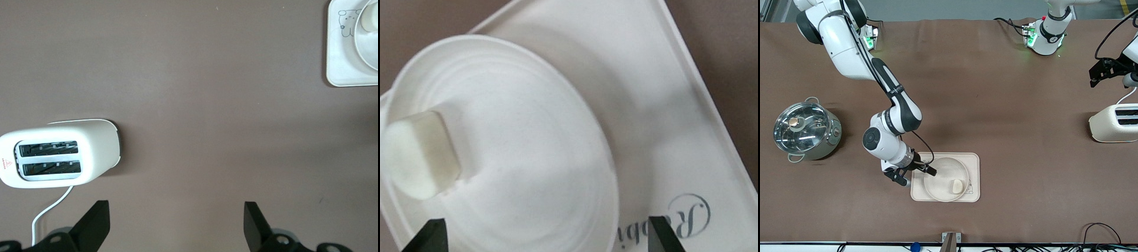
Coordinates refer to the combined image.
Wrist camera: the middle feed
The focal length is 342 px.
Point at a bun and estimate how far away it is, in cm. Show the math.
Pixel: (420, 152)
Edges: (404, 117), (434, 195)
Size in the image = √((434 - 404)² + (195 - 117)²) = 84 px
Real size ≈ 5.9 cm
Depth = focal length · real size / size in the image = 342 · 5.9 / 84 = 24.0 cm
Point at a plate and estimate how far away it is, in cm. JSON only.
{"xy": [534, 195], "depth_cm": 24.8}
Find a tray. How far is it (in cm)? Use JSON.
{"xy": [674, 107], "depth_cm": 19.8}
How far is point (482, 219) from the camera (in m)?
0.271
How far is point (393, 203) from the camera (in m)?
0.316
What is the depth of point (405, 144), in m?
0.232
